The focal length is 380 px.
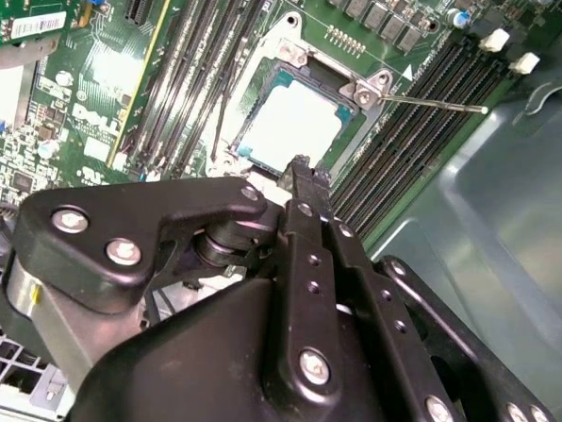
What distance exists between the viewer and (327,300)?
0.264ft

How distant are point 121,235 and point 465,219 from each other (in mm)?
177

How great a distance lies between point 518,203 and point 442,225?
0.043 m

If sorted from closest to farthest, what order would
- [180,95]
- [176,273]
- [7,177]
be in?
[176,273]
[180,95]
[7,177]

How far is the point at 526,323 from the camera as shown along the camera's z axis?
143 millimetres

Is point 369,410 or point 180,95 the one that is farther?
point 180,95

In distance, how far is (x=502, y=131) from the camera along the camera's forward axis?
0.661 ft

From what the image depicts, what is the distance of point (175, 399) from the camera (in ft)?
0.174

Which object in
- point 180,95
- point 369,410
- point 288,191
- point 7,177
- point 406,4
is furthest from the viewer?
point 7,177

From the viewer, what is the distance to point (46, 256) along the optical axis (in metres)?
0.064

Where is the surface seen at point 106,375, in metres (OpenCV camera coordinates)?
(-0.025, 0.024, 0.053)

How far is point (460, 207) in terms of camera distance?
203mm

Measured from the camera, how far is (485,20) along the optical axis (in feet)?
0.555

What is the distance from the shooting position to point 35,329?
73mm

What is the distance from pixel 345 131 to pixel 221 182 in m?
0.122

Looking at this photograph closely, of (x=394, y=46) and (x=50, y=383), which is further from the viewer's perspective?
(x=50, y=383)

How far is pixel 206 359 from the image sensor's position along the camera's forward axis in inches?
2.42

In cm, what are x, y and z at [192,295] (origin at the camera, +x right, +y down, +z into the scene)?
(-7.1, 6.8, 29.9)

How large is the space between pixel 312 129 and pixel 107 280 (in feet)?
0.521

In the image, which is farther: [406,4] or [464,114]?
[464,114]

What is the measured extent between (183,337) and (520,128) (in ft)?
0.652

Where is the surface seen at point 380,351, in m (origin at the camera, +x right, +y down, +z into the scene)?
(0.021, 0.029, 0.077)

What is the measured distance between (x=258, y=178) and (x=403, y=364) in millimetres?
163
